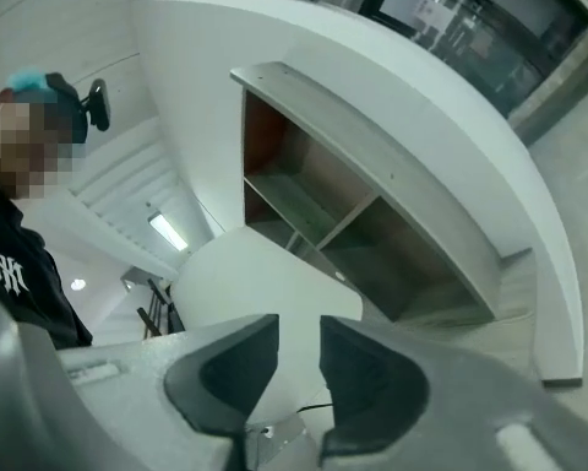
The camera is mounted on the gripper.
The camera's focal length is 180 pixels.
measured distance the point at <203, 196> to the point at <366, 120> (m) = 1.789
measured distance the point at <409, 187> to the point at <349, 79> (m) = 0.214
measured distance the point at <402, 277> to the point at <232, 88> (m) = 0.762
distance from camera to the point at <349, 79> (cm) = 25.0
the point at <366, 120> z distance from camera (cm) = 26.7
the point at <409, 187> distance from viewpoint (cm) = 22.5
